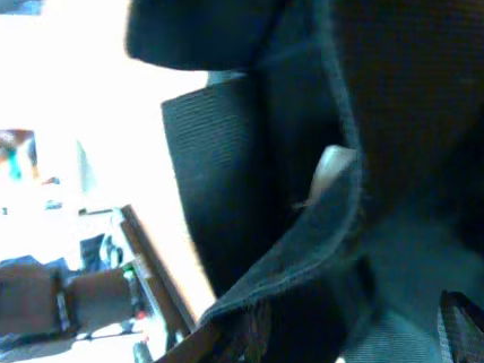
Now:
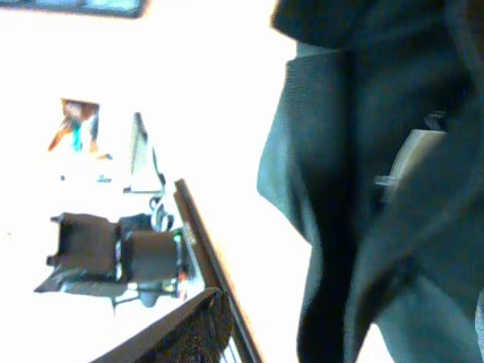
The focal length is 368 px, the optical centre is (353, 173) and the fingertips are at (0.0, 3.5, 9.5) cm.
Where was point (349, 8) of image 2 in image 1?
[253, 16]
